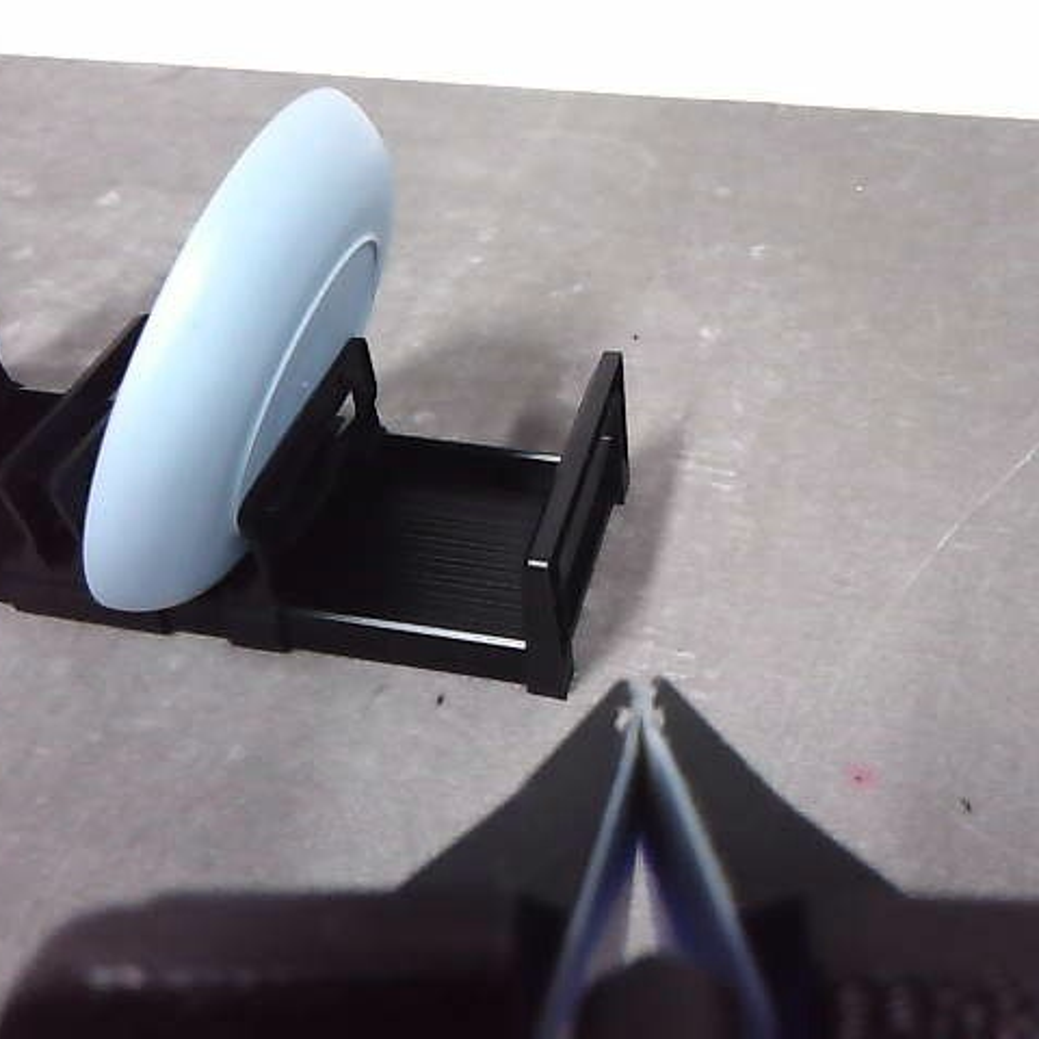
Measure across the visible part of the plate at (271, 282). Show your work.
True size ≈ 18.1 cm
Opposite edges: (104, 604), (365, 115)
Size in the image = √((365 - 104)² + (604 - 115)²) = 554 px
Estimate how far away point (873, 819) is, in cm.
34.0
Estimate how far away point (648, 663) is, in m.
0.387
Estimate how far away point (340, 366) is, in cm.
39.5
